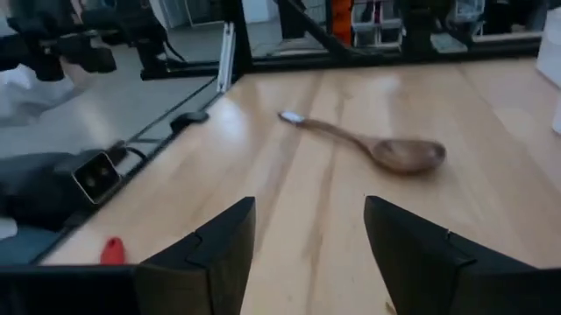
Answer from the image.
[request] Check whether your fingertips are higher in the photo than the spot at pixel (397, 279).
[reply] Yes.
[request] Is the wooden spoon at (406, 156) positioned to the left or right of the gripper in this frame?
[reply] Right for the wooden spoon at (406, 156).
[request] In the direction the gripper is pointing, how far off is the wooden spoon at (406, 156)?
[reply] The wooden spoon at (406, 156) is 16.1 centimeters ahead.
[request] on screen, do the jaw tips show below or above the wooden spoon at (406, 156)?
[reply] In the picture, the jaw tips are below the wooden spoon at (406, 156).
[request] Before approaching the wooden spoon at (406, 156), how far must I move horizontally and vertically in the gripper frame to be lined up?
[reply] It's 10.9 centimeters to the right and 3.7 centimeters down in the gripper's frame.
